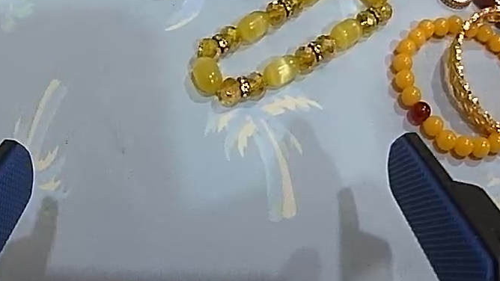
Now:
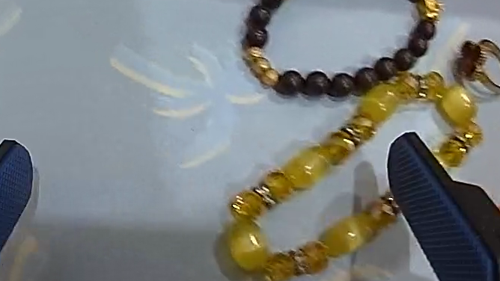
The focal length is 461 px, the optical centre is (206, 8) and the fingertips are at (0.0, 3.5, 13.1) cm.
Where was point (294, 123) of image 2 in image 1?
[246, 1]
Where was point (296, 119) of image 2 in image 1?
[248, 0]
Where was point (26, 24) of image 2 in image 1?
out of view
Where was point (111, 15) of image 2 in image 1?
out of view
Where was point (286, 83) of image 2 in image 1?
out of view
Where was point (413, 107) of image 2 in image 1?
out of view
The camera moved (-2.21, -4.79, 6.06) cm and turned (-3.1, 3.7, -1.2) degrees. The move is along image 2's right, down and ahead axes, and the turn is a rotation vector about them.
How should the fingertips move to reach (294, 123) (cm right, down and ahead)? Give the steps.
Same point in image 1: (246, 1)
Lens distortion: small
With the camera's turn undone = (246, 1) rotated by (3.1, -3.7, 1.2) degrees = (217, -23)
Parallax in y = -23 - 123 = -146 px
Pixels from centre = -23 - 8 = -31 px
Depth = (focal length × move down - pixels from centre × move ahead) / parallax = (461 × (-4.79) - (-31) × 6.06) / (-146) = (-2208.19 - (-187.86)) / (-146) = -2020.33 / (-146) = 13.8 cm
Right of the camera ≈ 2.7 cm
Down from the camera ≈ 3.6 cm
Offset = (right, down, depth) - fingertips = (2.7, 3.6, 13.8) - (0.0, 3.5, 13.1) = (2.7, 0.1, 0.7) cm
Between the fingers? maybe
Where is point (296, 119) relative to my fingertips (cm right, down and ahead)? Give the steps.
Same point in image 1: (248, 0)
Lens distortion: small
With the camera's turn undone = (248, 0) rotated by (3.1, -3.7, 1.2) degrees = (219, -24)
Parallax in y = -24 - 119 = -143 px
Pixels from centre = -24 - 8 = -32 px
Depth = (focal length × move down - pixels from centre × move ahead) / parallax = (461 × (-4.79) - (-32) × 6.06) / (-143) = (-2208.19 - (-193.92)) / (-143) = -2014.27 / (-143) = 14.1 cm
Right of the camera ≈ 2.9 cm
Down from the camera ≈ 3.5 cm
Offset = (right, down, depth) - fingertips = (2.9, 3.5, 14.1) - (0.0, 3.5, 13.1) = (2.9, 0.0, 1.0) cm
Between the fingers? maybe
